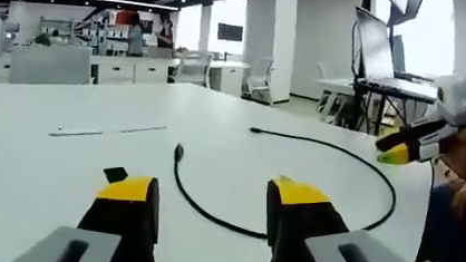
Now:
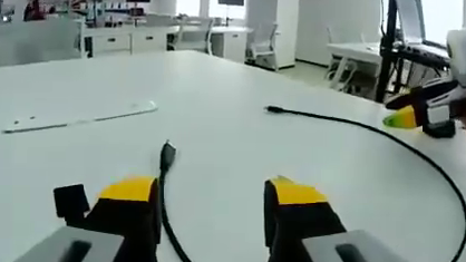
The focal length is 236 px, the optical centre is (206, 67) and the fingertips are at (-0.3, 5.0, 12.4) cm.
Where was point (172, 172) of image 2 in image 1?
[180, 168]
